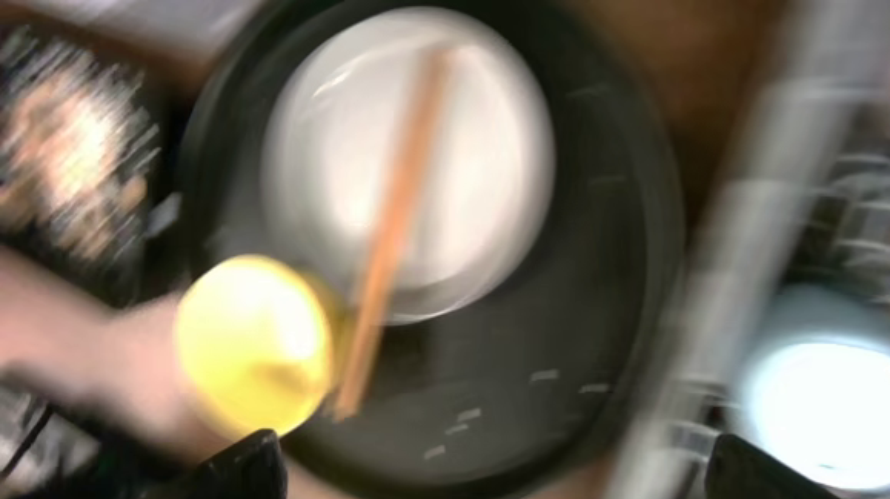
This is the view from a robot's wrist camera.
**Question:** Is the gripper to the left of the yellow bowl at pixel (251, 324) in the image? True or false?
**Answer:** False

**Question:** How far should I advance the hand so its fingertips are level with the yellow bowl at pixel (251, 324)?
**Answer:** In the pointing direction, the distance still to close between the jaws and the yellow bowl at pixel (251, 324) is 24.3 cm.

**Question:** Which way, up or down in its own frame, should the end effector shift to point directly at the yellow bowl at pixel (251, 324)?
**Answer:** For pointing at the yellow bowl at pixel (251, 324), the required vertical shift in the gripper frame is down.

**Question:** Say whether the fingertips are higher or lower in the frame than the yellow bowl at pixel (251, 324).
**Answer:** In the frame, the fingertips appear lower than the yellow bowl at pixel (251, 324).

